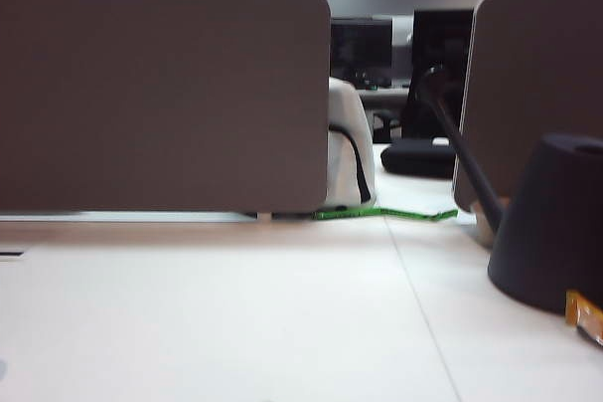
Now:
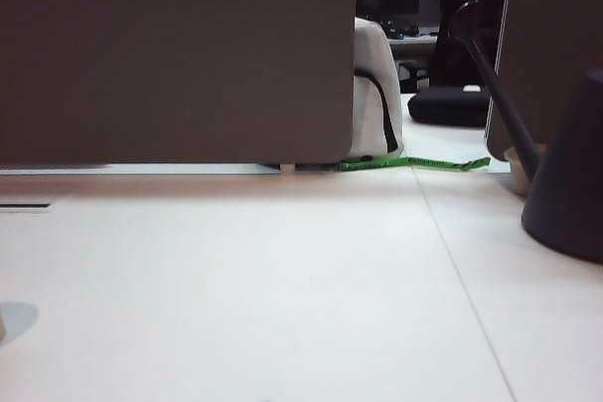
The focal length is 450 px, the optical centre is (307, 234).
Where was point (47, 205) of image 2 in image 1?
[19, 253]
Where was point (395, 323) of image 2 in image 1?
[368, 376]
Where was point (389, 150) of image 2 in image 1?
[363, 201]
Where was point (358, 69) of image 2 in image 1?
[332, 124]
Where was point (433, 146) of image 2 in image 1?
[405, 197]
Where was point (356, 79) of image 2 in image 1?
[330, 134]
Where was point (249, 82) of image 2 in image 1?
[228, 135]
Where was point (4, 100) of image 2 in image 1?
out of view
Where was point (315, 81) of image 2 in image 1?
[291, 135]
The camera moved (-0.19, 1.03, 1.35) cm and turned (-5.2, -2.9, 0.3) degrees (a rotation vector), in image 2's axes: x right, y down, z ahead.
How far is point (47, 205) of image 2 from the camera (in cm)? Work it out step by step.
In image 1: (19, 253)
Lens distortion: small
Without the rotation = (19, 253) rotated by (5.2, 2.9, -0.3) degrees = (50, 214)
Parallax in y = 214 - 205 = 9 px, too small to triangulate
Depth by eye ≈ 63.0 cm
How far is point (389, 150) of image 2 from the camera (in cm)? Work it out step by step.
In image 1: (363, 201)
Lens distortion: small
Without the rotation = (363, 201) rotated by (5.2, 2.9, -0.3) degrees = (387, 159)
Parallax in y = 159 - 150 = 9 px, too small to triangulate
Depth by eye ≈ 75.6 cm
